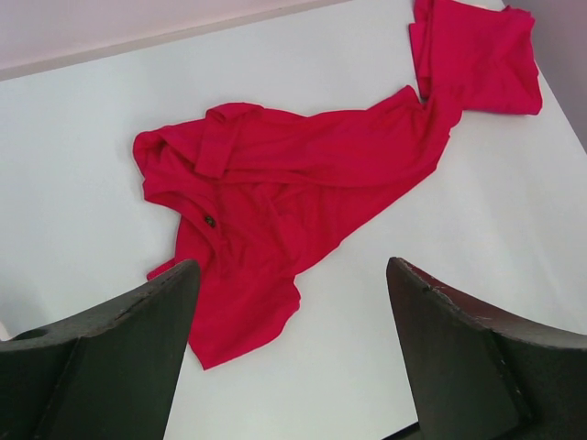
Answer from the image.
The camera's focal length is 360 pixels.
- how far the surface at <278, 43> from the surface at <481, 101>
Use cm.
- roughly 37 cm
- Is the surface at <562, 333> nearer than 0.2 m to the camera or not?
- yes
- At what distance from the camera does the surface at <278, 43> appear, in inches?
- roughly 24 in
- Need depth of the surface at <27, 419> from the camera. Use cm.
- roughly 6 cm
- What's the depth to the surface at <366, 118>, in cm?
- roughly 60 cm
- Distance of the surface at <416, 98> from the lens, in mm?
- roughly 616 mm
